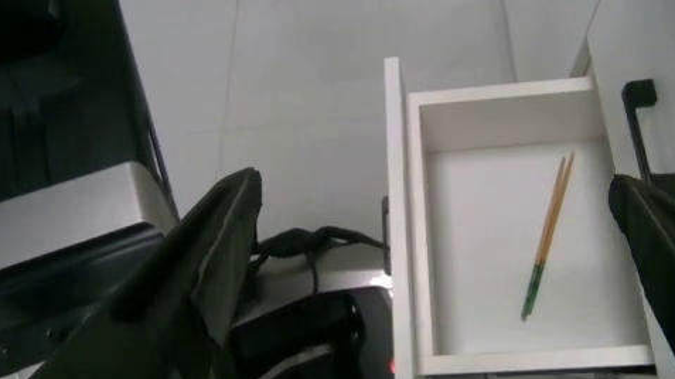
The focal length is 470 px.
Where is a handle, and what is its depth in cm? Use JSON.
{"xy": [640, 94], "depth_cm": 38.3}
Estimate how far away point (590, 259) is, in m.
0.620
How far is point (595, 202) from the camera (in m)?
0.646
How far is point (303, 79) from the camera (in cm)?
127.0
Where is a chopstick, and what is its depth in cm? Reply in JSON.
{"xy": [558, 193], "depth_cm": 65.4}
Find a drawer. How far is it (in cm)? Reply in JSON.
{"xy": [480, 140], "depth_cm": 64.7}
